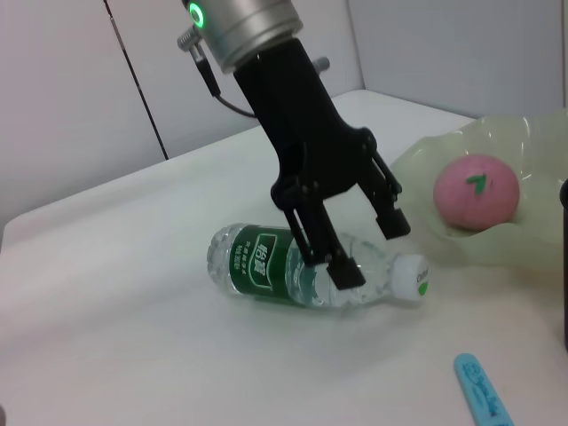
Tell me: the surface at (181, 241) or the surface at (294, 138), which is nearer the camera?
A) the surface at (181, 241)
B) the surface at (294, 138)
B) the surface at (294, 138)
Guess how far the surface at (15, 133) is from the lens.
A) 52.8 cm
B) 76.4 cm
B) 76.4 cm
Need to know if the surface at (439, 297) is further from the camera than the surface at (177, 245).
A) No
B) Yes
A) No
So how far is the surface at (177, 245) from the surface at (15, 133)?
A) 35.6 cm
B) 62.8 cm
A) 35.6 cm
Are the camera and the surface at (221, 223) separated by more than 30 cm?
A) No
B) Yes
B) Yes
What distance is the surface at (520, 17) from the camera at?
A) 34.3 cm
B) 55.2 cm
C) 89.0 cm
D) 143.3 cm
B) 55.2 cm
